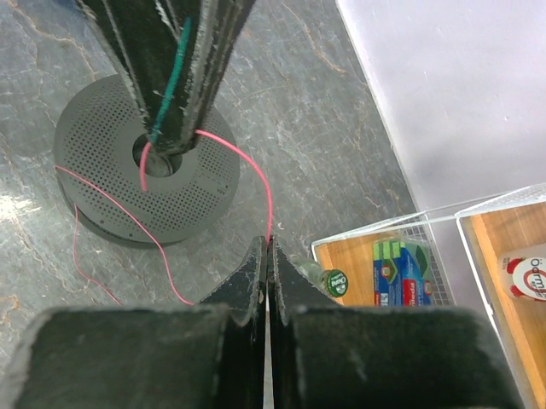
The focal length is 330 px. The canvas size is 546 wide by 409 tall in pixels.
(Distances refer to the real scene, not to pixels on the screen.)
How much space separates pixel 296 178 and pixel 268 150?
0.065 m

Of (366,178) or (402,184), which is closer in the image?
(366,178)

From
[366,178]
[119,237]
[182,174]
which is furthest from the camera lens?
[366,178]

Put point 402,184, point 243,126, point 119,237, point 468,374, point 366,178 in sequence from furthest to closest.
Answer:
point 402,184, point 366,178, point 243,126, point 119,237, point 468,374

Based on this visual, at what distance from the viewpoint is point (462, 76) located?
0.586 meters

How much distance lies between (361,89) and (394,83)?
0.236 ft

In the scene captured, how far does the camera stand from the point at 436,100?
0.633 meters

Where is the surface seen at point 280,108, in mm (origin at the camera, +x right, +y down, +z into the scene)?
(15, -163, 564)

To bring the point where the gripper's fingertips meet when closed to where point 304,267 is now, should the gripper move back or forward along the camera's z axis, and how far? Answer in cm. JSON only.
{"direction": "forward", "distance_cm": 21.5}

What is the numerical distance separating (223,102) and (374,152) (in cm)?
31.9

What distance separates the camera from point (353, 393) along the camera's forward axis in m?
0.029

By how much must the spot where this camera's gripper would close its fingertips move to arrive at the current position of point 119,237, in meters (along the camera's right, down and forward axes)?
(-0.151, 0.015, 0.187)

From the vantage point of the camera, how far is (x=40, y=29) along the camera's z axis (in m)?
0.401

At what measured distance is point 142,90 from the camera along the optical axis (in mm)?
105

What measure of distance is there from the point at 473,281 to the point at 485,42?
17.43 inches

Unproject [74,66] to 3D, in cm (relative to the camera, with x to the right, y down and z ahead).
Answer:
(-24.5, -17.3, 41.1)

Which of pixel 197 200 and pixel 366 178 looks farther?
pixel 366 178

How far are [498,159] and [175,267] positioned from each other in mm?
563

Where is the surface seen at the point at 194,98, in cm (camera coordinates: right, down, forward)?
(-2.4, -3.3, 10.4)

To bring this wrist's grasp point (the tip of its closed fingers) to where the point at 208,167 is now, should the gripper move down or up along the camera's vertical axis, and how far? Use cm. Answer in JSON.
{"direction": "up", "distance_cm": 6.3}

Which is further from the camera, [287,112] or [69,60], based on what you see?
[287,112]

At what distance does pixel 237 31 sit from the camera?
0.109 meters

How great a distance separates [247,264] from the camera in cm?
11.0

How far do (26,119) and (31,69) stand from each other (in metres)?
0.065

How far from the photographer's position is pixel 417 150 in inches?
27.04

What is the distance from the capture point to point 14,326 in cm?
32.6

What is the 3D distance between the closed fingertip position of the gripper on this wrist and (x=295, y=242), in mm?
373
